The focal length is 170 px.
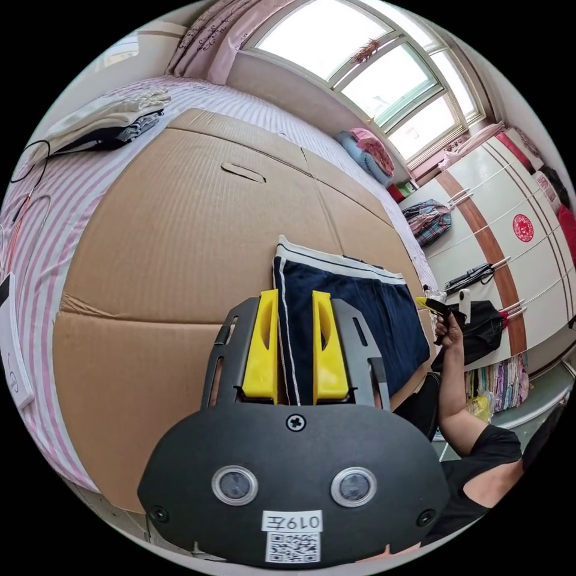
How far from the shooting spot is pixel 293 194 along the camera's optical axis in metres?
0.474

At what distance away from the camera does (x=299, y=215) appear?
440 mm

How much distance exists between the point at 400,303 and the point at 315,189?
1.780 ft

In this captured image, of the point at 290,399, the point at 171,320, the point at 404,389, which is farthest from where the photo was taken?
the point at 404,389

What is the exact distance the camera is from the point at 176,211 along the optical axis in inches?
9.63

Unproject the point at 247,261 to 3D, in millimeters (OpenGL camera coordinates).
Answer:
(-78, 57, -296)

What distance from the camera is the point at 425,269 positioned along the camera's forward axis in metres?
1.275

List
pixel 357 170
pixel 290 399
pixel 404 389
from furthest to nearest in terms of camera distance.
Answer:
1. pixel 357 170
2. pixel 404 389
3. pixel 290 399

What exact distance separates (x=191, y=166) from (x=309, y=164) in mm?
575

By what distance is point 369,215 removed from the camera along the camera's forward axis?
81.8 cm

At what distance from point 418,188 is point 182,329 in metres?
3.685

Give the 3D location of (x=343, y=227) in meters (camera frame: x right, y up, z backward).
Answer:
(0.187, 0.232, -0.560)

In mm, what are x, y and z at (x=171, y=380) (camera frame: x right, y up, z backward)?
(-151, -110, -165)

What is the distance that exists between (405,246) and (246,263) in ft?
4.198

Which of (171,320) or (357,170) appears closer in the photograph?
(171,320)

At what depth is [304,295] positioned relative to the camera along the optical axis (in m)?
0.315

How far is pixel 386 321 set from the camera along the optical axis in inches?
17.85

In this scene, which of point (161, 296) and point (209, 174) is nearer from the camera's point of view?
point (161, 296)

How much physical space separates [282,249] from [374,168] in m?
2.159

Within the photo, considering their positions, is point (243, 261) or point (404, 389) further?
point (404, 389)

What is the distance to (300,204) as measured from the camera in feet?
1.538

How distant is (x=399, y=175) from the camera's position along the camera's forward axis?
2252mm

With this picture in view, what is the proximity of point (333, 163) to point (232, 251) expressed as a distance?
3.764 feet
